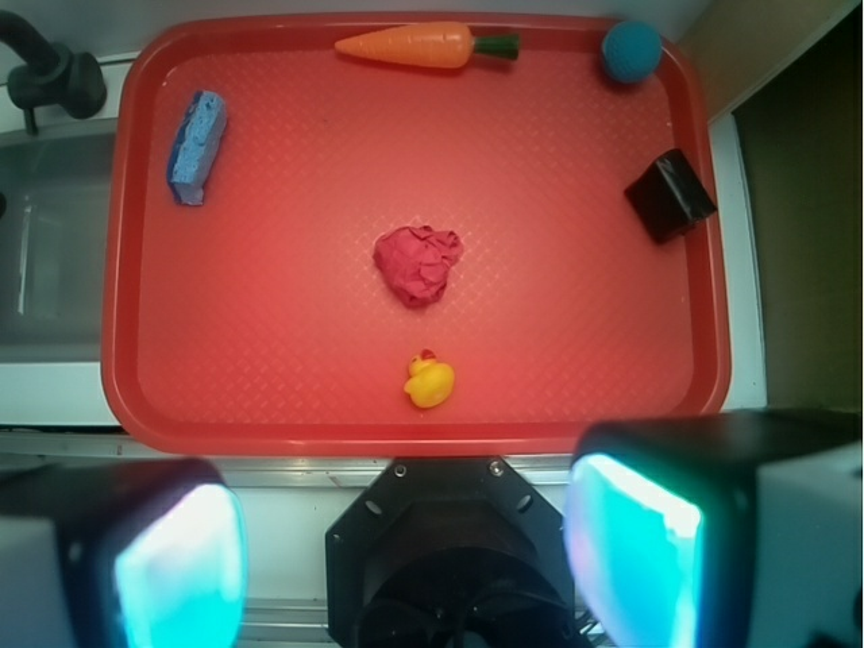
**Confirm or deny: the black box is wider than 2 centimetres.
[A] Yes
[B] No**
A

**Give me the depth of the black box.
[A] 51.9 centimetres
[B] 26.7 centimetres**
B

